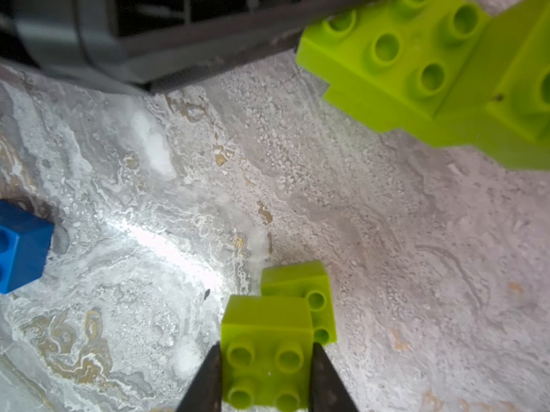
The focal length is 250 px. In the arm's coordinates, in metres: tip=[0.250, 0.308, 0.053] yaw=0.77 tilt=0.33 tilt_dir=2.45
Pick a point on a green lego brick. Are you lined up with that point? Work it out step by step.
Green lego brick: pixel (266, 326)
Where the gripper would land: (264, 358)
Offset right in the picture ≈ 0.001 m
Offset up in the picture ≈ 0.017 m
Picture right, in the arm's axes = (cos(yaw), sin(yaw)) = (cos(0.77), sin(0.77)) = (0.718, 0.696)
Picture up, in the arm's axes = (-sin(yaw), cos(yaw)) = (-0.696, 0.718)
Move = offset right × picture right + offset up × picture up = 0.001 × (0.718, 0.696) + 0.017 × (-0.696, 0.718) = (-0.011, 0.013) m
Goal = tip + move = (0.250, 0.308) + (-0.011, 0.013) = (0.239, 0.321) m
Length of the move = √((-0.011)² + 0.013²) = 0.017 m
Lined up (within 0.02 m)? 0.017 < 0.02, so yes
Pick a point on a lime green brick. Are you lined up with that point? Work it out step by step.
Lime green brick: pixel (389, 52)
Where the gripper would land: (264, 358)
Offset right in the picture ≈ 0.037 m
Offset up in the picture ≈ 0.099 m
Picture right, in the arm's axes = (cos(yaw), sin(yaw)) = (cos(0.77), sin(0.77)) = (0.718, 0.696)
Picture up, in the arm's axes = (-sin(yaw), cos(yaw)) = (-0.696, 0.718)
Move = offset right × picture right + offset up × picture up = 0.037 × (0.718, 0.696) + 0.099 × (-0.696, 0.718) = (-0.042, 0.097) m
Goal = tip + move = (0.250, 0.308) + (-0.042, 0.097) = (0.208, 0.405) m
Length of the move = √((-0.042)² + 0.097²) = 0.106 m
Lined up (within 0.02 m)? 0.106 ≥ 0.02, so no
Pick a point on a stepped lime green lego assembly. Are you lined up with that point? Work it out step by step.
Stepped lime green lego assembly: pixel (504, 83)
Where the gripper would land: (264, 358)
Offset right in the picture ≈ 0.057 m
Offset up in the picture ≈ 0.085 m
Picture right, in the arm's axes = (cos(yaw), sin(yaw)) = (cos(0.77), sin(0.77)) = (0.718, 0.696)
Picture up, in the arm's axes = (-sin(yaw), cos(yaw)) = (-0.696, 0.718)
Move = offset right × picture right + offset up × picture up = 0.057 × (0.718, 0.696) + 0.085 × (-0.696, 0.718) = (-0.018, 0.101) m
Goal = tip + move = (0.250, 0.308) + (-0.018, 0.101) = (0.232, 0.409) m
Length of the move = √((-0.018)² + 0.101²) = 0.103 m
Lined up (within 0.02 m)? 0.103 ≥ 0.02, so no
